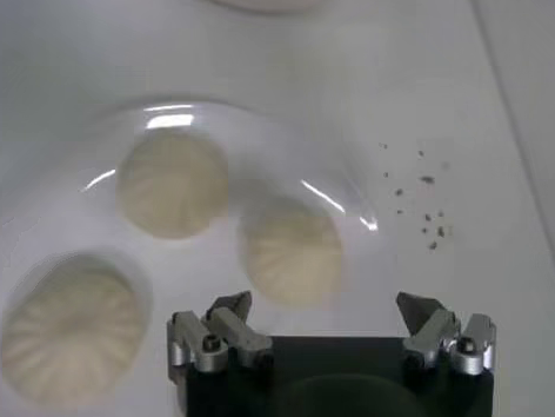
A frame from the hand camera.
Of the spot at pixel (88, 224) and the spot at pixel (339, 156), the lower depth value goes to the spot at pixel (88, 224).
From the lens, the spot at pixel (194, 103) is about 348 mm away.
Along the camera's viewing axis, the spot at pixel (294, 192) is 345 mm out.
The estimated depth of the spot at pixel (466, 271) from the camera is 387 mm.
The photo places the spot at pixel (410, 117) at a depth of 416 mm.
Going straight from the spot at pixel (410, 117) to the spot at pixel (194, 103) covers 231 mm.
